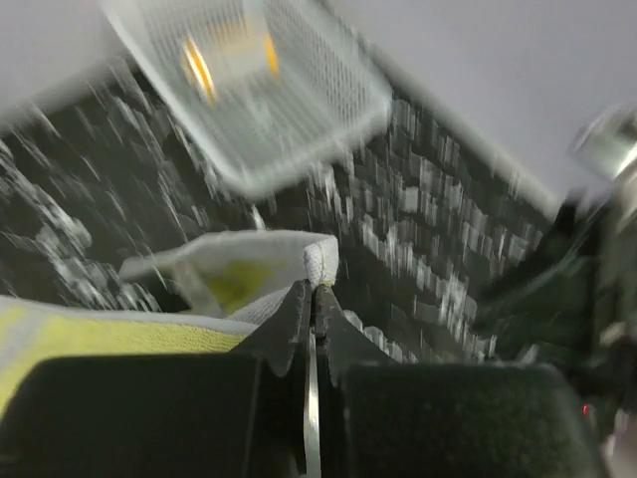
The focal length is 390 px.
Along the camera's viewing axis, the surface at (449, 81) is 69 centimetres out.
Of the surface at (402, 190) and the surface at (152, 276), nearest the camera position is the surface at (152, 276).
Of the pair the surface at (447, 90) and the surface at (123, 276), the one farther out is the surface at (447, 90).
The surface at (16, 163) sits 54 centimetres from the camera.
